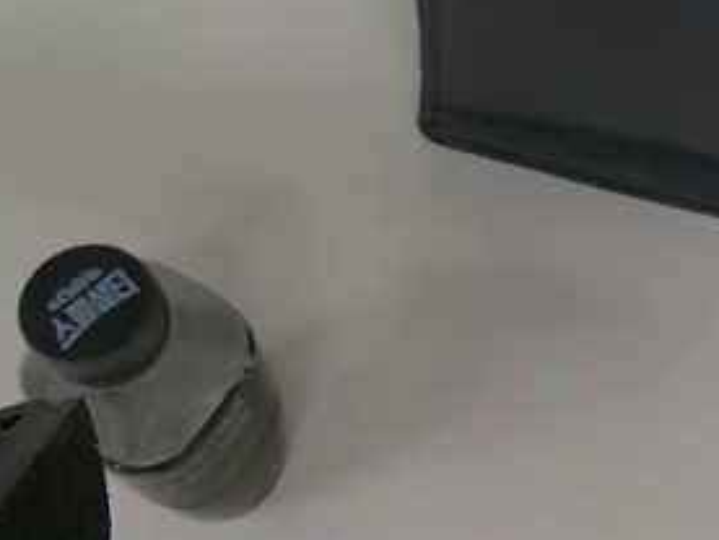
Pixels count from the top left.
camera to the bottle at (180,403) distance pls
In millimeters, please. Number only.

329

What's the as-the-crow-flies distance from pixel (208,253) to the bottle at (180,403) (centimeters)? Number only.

17.5

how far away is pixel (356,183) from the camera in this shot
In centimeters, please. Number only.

50.5

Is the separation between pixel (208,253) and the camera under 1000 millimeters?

Yes.

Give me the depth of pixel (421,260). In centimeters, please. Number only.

48.3

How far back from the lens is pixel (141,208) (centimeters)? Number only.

51.0

